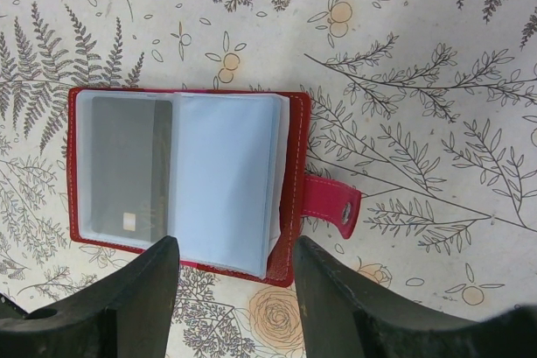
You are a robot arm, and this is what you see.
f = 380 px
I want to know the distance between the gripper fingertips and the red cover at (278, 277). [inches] 2.7 in, roughly.
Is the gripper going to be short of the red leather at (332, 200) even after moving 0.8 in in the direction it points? Yes.
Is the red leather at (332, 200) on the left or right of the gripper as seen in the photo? Right, as far as I can tell.
